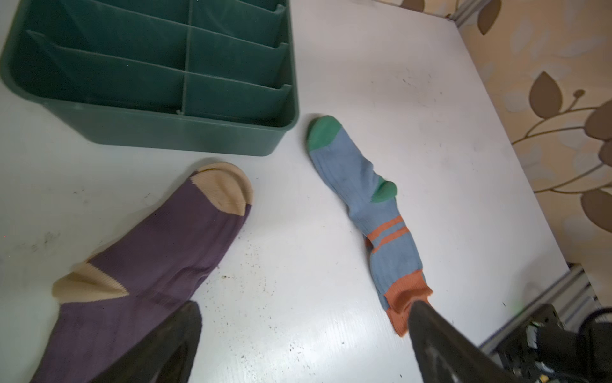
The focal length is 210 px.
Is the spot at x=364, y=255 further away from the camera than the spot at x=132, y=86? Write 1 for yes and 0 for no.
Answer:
1
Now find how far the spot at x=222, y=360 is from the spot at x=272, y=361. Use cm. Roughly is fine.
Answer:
They're about 5 cm apart.
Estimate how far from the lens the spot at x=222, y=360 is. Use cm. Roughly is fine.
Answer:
Approximately 22 cm.
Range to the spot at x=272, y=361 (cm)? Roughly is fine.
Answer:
24 cm or so.
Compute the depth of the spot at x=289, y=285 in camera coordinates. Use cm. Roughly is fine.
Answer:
Its depth is about 27 cm.
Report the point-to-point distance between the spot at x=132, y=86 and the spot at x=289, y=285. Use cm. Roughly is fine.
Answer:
It comes to 28 cm.
